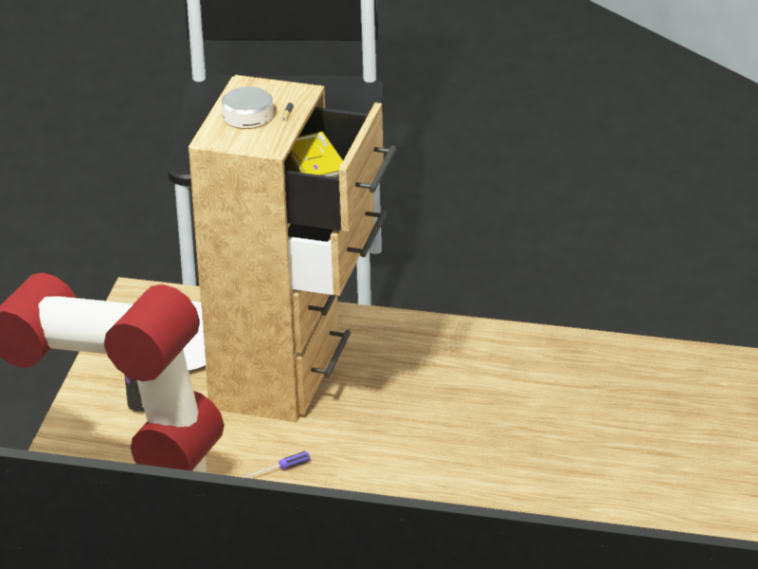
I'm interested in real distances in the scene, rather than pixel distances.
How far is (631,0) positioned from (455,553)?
346.5cm

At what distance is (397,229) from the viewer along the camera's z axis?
6.694 metres

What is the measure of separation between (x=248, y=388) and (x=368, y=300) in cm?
131.9

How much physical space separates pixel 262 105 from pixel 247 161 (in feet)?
0.361

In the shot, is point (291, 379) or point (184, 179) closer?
point (291, 379)

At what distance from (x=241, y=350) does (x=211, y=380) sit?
0.094 m

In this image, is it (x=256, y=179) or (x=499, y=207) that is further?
(x=499, y=207)

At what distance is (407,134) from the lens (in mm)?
7032

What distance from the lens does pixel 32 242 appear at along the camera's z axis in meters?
6.689

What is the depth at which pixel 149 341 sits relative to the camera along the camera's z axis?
4476 mm

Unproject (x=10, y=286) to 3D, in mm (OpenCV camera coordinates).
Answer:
(-839, 5, 6543)

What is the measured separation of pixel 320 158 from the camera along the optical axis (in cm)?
474.8

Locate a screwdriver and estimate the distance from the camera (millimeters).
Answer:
(288, 462), 4829 millimeters

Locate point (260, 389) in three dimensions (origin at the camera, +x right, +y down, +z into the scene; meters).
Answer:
(-0.204, 0.179, 4.923)

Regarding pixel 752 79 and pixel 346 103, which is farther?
pixel 752 79

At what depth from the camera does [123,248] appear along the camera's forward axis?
6.656 metres

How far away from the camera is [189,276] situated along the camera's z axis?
20.377 feet

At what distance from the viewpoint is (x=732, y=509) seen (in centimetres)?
472.2
